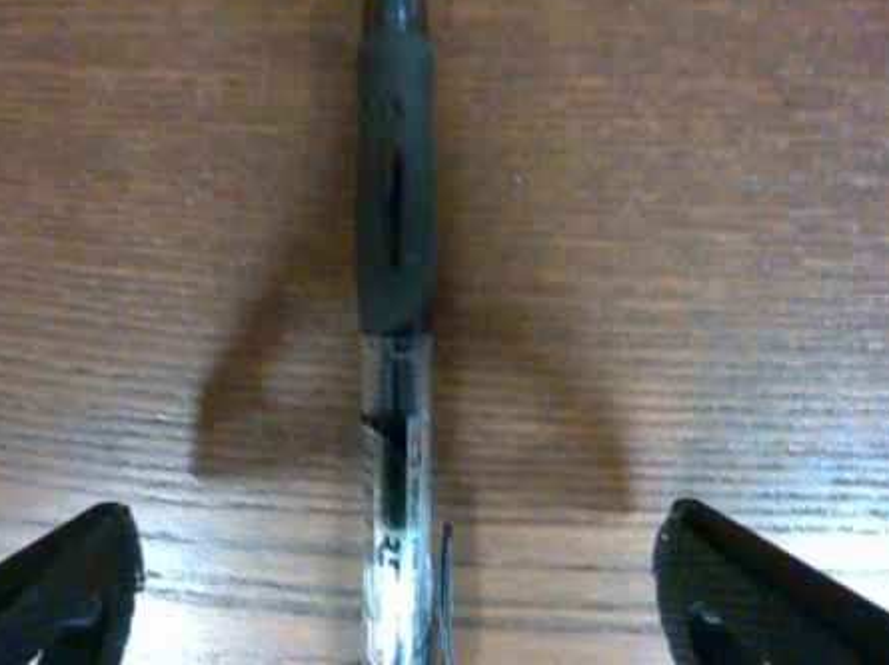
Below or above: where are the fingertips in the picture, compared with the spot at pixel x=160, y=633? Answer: above
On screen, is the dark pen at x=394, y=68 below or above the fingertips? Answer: above
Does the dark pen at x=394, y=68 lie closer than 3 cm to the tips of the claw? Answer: no
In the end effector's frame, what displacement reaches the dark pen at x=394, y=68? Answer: left 0.1 cm, then up 6.2 cm, then forward 2.8 cm
